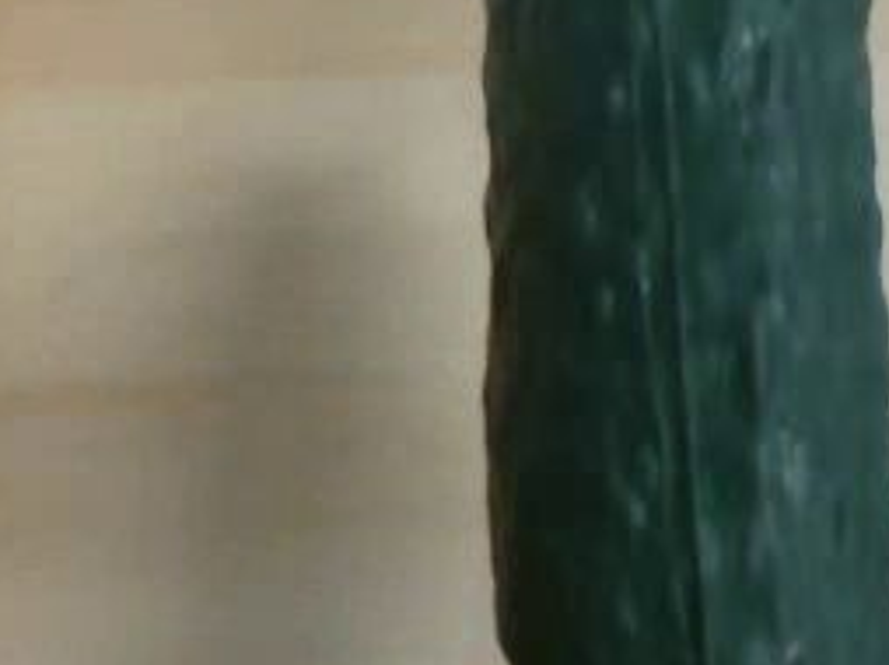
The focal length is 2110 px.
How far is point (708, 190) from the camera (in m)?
0.156
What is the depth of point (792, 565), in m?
0.150
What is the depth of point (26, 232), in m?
0.312
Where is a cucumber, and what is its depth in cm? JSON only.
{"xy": [687, 383], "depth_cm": 15.3}
